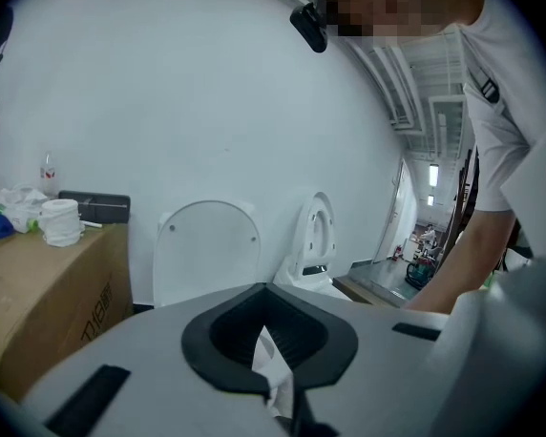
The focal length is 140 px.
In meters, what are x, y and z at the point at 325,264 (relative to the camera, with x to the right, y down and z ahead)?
(0.373, 0.326, 0.970)

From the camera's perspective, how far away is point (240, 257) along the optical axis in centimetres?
49.8

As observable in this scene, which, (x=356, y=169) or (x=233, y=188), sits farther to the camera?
(x=356, y=169)

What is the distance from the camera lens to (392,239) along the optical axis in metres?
2.70

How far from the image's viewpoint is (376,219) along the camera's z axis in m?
1.86

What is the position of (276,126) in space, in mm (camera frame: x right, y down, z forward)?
(25, -532, 743)

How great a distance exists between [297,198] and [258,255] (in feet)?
1.81

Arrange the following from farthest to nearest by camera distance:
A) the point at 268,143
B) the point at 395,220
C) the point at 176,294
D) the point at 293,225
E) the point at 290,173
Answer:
the point at 395,220 > the point at 293,225 > the point at 290,173 > the point at 268,143 > the point at 176,294

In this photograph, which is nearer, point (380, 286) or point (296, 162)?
point (296, 162)

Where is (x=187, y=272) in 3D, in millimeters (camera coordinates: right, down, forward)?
(-270, 176, 403)

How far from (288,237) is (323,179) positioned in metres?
0.50

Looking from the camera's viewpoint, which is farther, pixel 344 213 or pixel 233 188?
pixel 344 213

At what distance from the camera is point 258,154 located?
73.6cm

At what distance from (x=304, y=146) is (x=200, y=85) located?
2.302ft

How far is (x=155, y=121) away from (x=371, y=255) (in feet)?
9.76

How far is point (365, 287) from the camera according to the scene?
1473 mm

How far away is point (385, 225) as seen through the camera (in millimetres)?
2175

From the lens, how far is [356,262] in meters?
1.86

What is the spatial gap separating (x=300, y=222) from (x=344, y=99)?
1.15 meters

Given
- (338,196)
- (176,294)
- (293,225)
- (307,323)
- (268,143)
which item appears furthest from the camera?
(338,196)

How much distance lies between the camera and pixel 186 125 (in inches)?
20.23

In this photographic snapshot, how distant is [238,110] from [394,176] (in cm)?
257.7

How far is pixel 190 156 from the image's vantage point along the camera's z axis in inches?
22.23
